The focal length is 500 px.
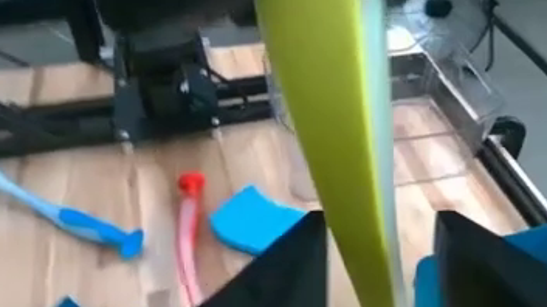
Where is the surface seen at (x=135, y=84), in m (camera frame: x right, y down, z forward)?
(-0.175, -0.090, 0.680)

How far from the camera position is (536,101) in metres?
2.062

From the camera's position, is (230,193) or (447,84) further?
(447,84)

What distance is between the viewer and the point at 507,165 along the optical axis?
585 millimetres

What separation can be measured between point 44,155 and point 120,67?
6.01 inches

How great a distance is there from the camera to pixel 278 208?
1.782 feet

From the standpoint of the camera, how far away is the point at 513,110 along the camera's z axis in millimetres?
2020

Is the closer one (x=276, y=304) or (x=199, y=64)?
(x=276, y=304)

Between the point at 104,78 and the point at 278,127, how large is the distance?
0.266 metres

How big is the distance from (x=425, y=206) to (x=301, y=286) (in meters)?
0.519

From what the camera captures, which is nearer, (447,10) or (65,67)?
(65,67)

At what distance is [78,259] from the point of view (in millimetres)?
524

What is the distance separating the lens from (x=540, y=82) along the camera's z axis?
2.164 metres

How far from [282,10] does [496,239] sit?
0.054m

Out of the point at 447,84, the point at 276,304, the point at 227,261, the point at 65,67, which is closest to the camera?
the point at 276,304

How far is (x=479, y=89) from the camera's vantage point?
0.579 metres

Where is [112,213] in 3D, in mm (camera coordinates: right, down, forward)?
(-170, 64, 568)

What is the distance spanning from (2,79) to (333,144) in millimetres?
764

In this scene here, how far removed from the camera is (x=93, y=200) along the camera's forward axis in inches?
22.89

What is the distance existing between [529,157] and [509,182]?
144.2cm

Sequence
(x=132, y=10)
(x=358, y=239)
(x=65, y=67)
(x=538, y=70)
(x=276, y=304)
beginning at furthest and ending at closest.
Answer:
(x=538, y=70), (x=65, y=67), (x=132, y=10), (x=358, y=239), (x=276, y=304)

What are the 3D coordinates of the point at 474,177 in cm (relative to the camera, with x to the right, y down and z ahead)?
(24.8, 3.0, 59.1)

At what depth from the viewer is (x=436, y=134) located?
0.644m
